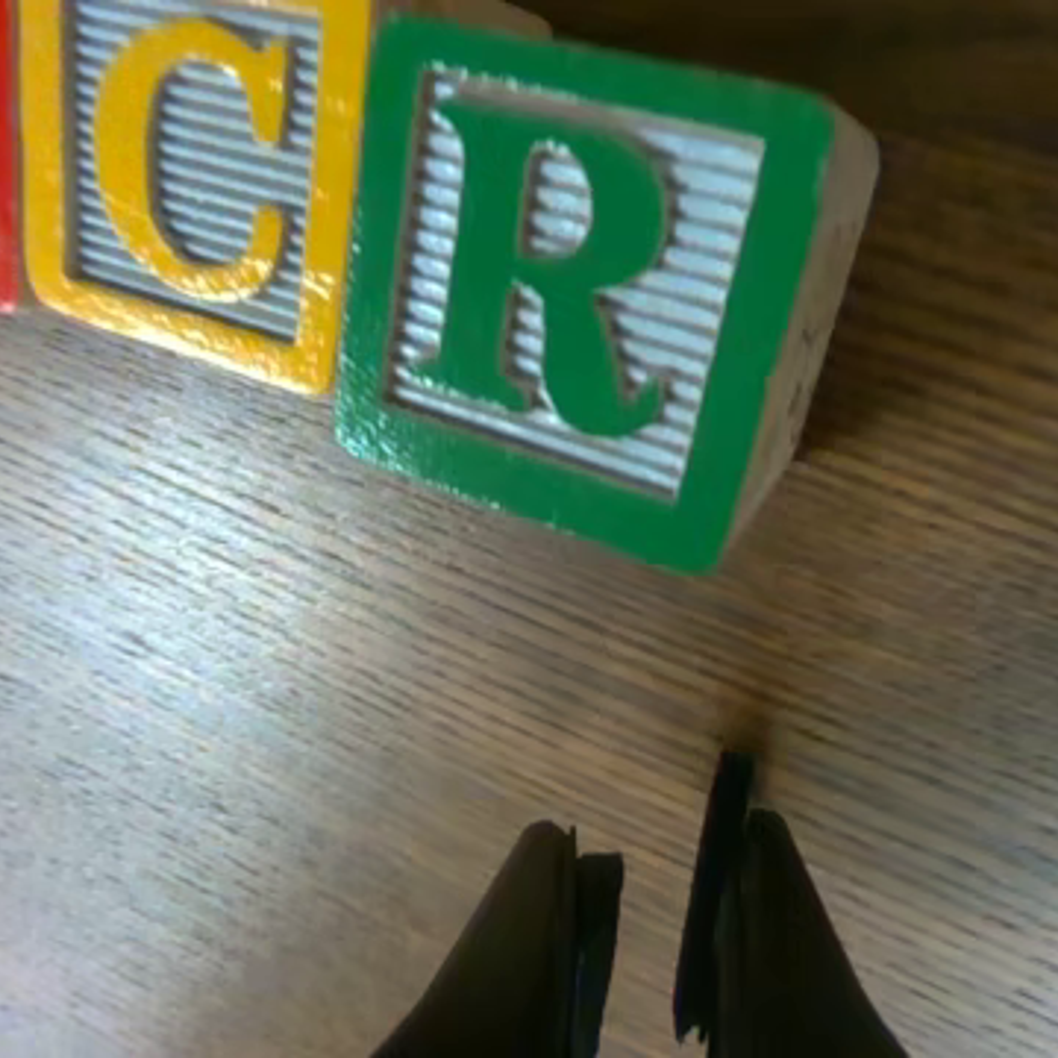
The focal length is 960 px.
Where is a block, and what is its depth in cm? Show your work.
Pixel: (609, 221)
Edges: (525, 516), (639, 60)
Apparent span = sqrt((639 - 525)**2 + (516 - 60)**2) = 470 px
Actual span ~ 3.0 cm
Depth = focal length * actual span / apparent span = 960 * 3.0 / 470 = 6.1 cm
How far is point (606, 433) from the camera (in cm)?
6.3
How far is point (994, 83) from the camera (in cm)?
7.5
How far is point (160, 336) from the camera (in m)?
0.07
